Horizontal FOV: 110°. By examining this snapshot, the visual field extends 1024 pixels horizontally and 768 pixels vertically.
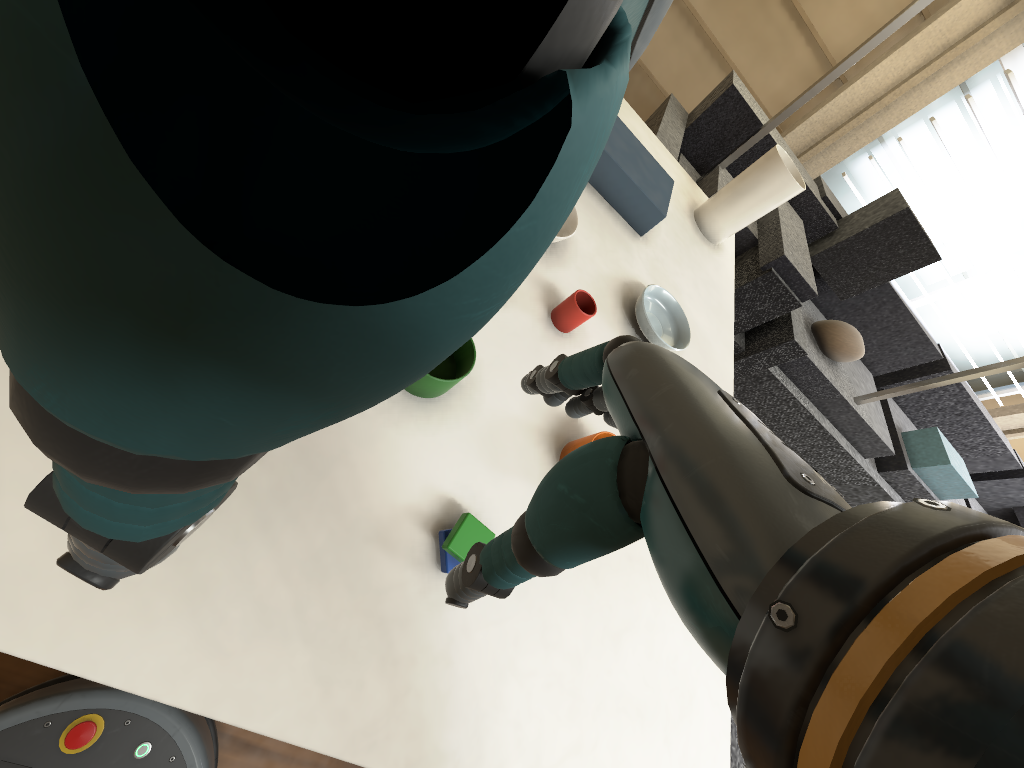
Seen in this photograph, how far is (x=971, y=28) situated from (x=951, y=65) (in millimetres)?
115

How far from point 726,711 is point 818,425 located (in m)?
1.80

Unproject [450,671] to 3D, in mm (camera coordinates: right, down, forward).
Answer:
(-49, 231, 290)

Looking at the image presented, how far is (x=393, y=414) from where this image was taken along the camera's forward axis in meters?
0.34

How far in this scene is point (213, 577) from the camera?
0.23m

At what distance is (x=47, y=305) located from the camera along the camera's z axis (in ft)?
0.06

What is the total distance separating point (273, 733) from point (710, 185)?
181.3 cm

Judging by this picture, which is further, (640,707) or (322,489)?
(640,707)

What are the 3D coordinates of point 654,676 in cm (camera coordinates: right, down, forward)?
(15.5, 31.9, 39.3)

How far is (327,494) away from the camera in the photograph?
285mm

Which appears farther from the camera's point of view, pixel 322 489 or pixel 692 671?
pixel 692 671

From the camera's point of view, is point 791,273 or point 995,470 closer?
point 791,273

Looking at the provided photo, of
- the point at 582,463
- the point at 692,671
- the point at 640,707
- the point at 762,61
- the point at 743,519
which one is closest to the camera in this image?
the point at 743,519

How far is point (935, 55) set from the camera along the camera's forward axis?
153.0 centimetres

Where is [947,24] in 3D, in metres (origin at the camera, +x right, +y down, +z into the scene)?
(1.766, -1.458, 1.464)

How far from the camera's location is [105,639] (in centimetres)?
20.3

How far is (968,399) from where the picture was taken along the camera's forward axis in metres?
2.02

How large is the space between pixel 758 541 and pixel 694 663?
0.51m

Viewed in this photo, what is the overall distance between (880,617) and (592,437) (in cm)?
35.4

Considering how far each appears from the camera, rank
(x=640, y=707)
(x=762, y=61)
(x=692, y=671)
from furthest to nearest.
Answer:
(x=762, y=61)
(x=692, y=671)
(x=640, y=707)

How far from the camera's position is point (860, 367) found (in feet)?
6.64

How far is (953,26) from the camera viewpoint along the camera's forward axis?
4.797 ft

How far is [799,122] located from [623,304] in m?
2.16
